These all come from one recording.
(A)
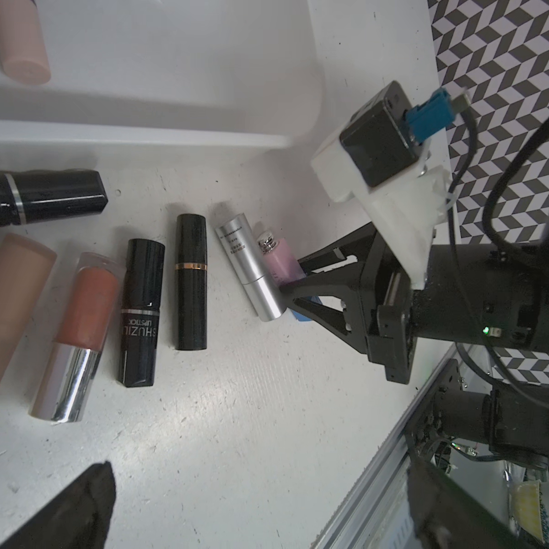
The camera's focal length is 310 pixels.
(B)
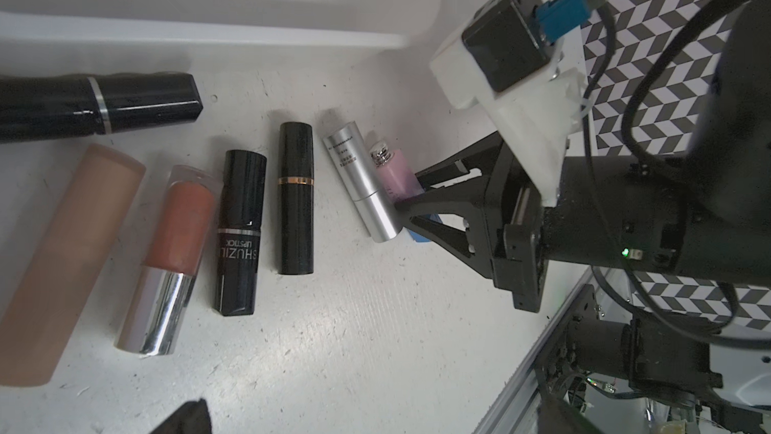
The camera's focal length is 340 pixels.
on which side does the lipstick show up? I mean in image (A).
Left.
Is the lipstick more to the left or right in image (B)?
Left.
